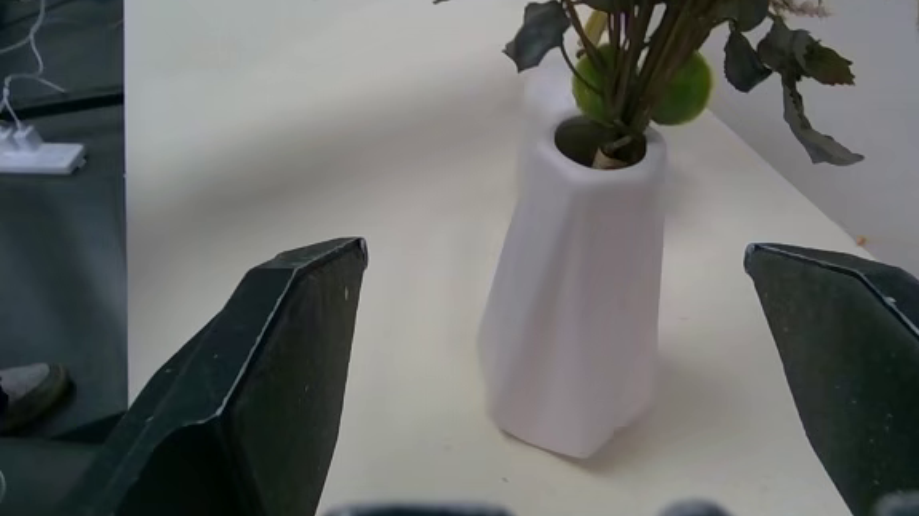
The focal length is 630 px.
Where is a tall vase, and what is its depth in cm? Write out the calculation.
Position in the image: (569, 317)
Endpoints: (496, 276), (659, 299)
Size in the image = √((659 - 496)² + (299 - 276)²) = 165 px
Real size ≈ 6.3 cm
Distance from the camera = focal length × real size / size in the image = 630 × 6.3 / 165 = 24.1 cm
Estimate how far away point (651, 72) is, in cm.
18.6
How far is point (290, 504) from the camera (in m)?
0.069
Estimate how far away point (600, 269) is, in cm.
21.2
